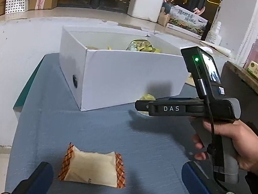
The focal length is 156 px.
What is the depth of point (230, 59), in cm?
66.3
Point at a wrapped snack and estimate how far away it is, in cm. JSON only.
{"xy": [92, 168], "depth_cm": 19.0}
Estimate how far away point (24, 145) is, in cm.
20.2
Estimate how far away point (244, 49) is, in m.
0.607
